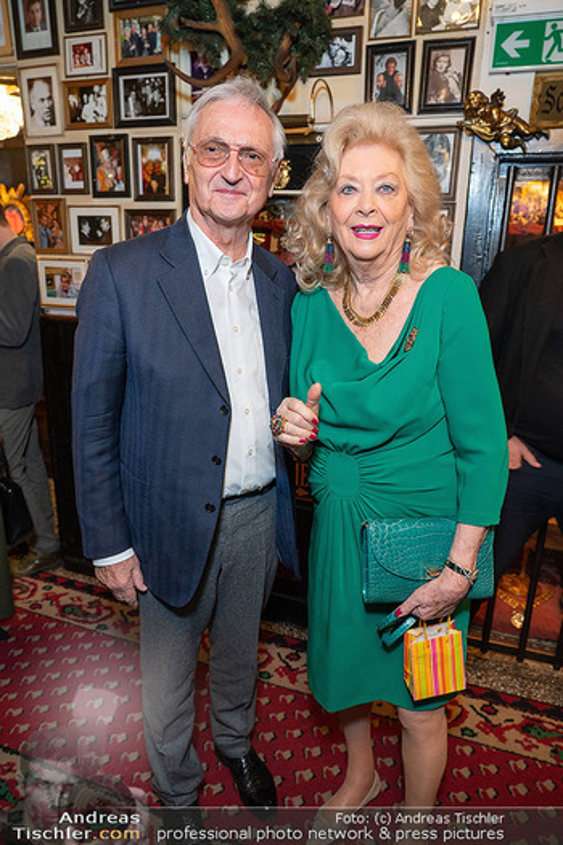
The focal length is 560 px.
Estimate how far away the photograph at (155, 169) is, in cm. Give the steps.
Endpoints: (152, 137), (153, 201)
True size ≈ 23.5 cm
Size in pixels = √((153 − 152)² + (201 − 137)²) = 64 px
Depth = focal length × true size ÷ size in pixels = 560 × 23.5 ÷ 64 = 205.6 cm
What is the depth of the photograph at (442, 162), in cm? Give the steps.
Endpoints: (443, 127), (443, 199)
True size ≈ 23.0 cm
Size in pixels = 199 − 127 = 72 px
Depth = focal length × true size ÷ size in pixels = 560 × 23.0 ÷ 72 = 178.9 cm
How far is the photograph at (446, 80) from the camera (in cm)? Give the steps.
Endpoints: (448, 39), (443, 113)
True size ≈ 22.8 cm
Size in pixels = √((448 − 443)² + (113 − 39)²) = 74 px
Depth = focal length × true size ÷ size in pixels = 560 × 22.8 ÷ 74 = 172.5 cm
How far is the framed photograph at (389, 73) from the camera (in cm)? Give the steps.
Endpoints: (409, 41), (409, 113)
True size ≈ 22.8 cm
Size in pixels = 113 − 41 = 72 px
Depth = focal length × true size ÷ size in pixels = 560 × 22.8 ÷ 72 = 177.3 cm
